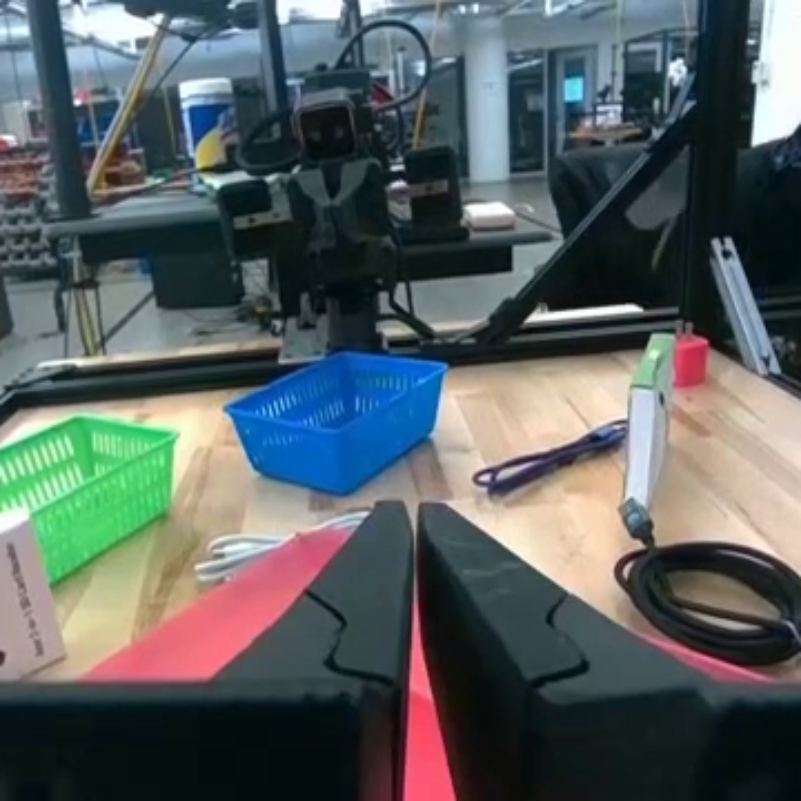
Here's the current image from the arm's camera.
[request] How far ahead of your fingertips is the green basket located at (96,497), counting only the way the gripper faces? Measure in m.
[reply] 0.319 m.
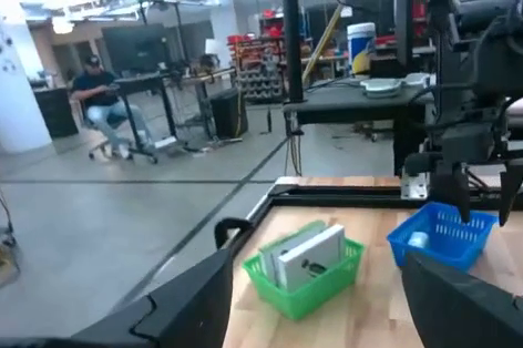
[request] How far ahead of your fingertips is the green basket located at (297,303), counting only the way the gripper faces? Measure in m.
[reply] 0.296 m.
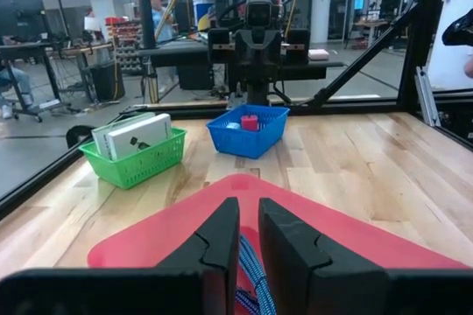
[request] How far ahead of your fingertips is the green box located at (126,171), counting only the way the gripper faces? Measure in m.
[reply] 0.304 m.
